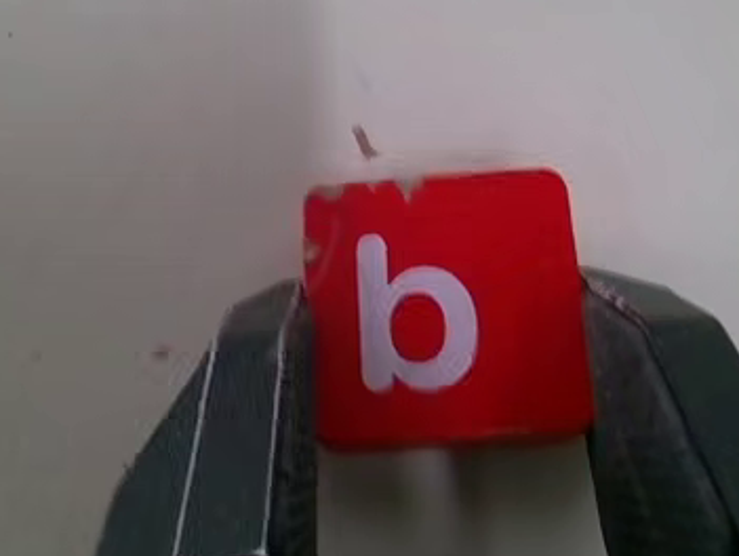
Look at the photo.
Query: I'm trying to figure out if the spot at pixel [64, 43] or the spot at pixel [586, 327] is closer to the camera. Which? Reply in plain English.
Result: I'd say the spot at pixel [586, 327].
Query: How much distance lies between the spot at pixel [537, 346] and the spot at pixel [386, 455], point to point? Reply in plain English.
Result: Close to 2.3 cm.
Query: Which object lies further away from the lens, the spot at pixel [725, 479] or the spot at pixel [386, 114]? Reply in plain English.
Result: The spot at pixel [386, 114] is further.
